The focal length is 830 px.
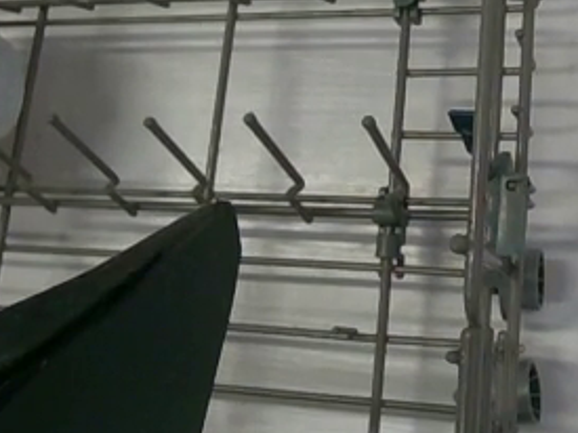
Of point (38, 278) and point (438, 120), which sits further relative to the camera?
point (38, 278)

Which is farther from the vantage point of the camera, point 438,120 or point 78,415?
point 438,120

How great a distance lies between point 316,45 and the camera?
41.0 centimetres

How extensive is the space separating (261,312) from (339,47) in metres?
0.132

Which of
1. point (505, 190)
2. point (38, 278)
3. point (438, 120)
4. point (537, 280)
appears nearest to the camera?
point (505, 190)

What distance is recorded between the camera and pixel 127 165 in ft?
1.436

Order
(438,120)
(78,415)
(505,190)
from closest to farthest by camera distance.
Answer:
(78,415) → (505,190) → (438,120)

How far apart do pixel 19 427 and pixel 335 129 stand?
1.069 ft

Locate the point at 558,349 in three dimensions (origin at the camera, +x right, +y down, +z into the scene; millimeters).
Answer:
(115, 58, 351)

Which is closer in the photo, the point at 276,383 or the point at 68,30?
the point at 276,383

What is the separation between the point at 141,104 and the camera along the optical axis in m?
0.441

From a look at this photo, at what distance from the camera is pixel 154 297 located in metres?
0.115

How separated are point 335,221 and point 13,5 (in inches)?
8.12

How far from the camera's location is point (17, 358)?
8.8 cm

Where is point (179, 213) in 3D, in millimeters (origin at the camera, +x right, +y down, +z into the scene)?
(-52, -2, 424)

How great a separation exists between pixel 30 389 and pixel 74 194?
1.215 feet

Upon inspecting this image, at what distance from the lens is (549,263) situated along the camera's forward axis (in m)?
0.357

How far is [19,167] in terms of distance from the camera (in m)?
0.412

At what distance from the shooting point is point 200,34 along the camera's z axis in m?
0.434

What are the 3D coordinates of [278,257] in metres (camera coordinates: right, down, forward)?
(-0.004, 0.019, 0.403)

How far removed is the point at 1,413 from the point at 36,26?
1.347ft

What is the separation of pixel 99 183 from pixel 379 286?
15.5 centimetres

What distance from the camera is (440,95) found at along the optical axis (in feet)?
1.247
